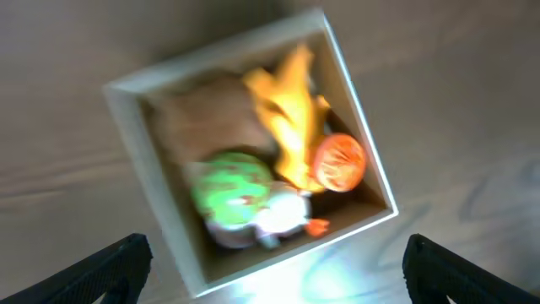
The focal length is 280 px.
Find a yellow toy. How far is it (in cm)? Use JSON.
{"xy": [291, 114], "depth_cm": 26.6}
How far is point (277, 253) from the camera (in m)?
0.24
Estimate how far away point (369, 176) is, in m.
0.26
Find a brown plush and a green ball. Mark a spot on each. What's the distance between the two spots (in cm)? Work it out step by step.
Brown plush: at (207, 122), depth ~ 24.6 cm
Green ball: at (231, 190), depth ~ 22.9 cm
Difference in the image plane ~ 6.4 cm
Depth difference = 24.6 - 22.9 = 1.7 cm
Total distance = sqrt(difference in the image plane**2 + depth difference**2) = sqrt(6.4**2 + 1.7**2) = 6.6 cm
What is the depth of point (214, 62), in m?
0.24
